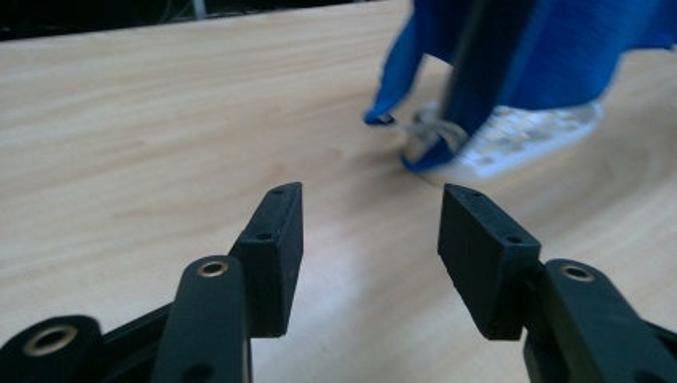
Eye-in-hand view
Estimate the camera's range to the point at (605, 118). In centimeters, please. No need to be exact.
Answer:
31 centimeters.
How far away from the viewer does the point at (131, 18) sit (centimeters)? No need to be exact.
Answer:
128 centimeters.
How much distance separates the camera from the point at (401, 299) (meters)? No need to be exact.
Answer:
0.18 meters.
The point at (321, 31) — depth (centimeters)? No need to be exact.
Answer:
37 centimeters.
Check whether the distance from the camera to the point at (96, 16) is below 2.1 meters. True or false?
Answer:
True.
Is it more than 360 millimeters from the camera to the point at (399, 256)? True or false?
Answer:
False.
